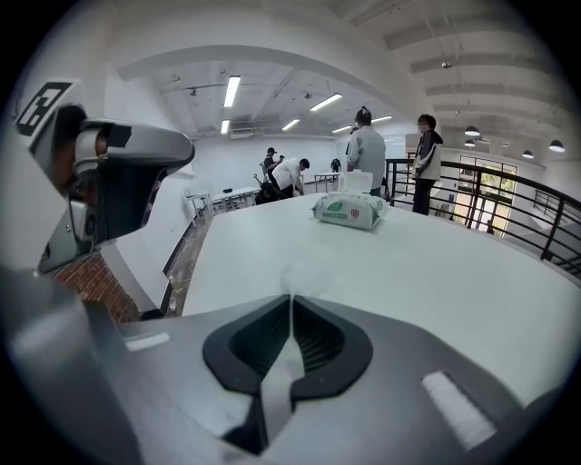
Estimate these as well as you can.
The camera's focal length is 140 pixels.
Which has more distance from the camera: the spot at pixel column 293, row 275 or the pack at pixel column 351, row 211? Tell me briefly. -> It would be the pack.
From the camera's viewpoint, is the surface at column 201, row 235 closer in than the surface at column 344, row 217? (yes/no) -> No
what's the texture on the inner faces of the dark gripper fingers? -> They have fine ridges running across them.
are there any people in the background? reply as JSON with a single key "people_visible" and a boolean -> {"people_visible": true}
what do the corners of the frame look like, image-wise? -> They're blacked out by the round fisheye vignette.
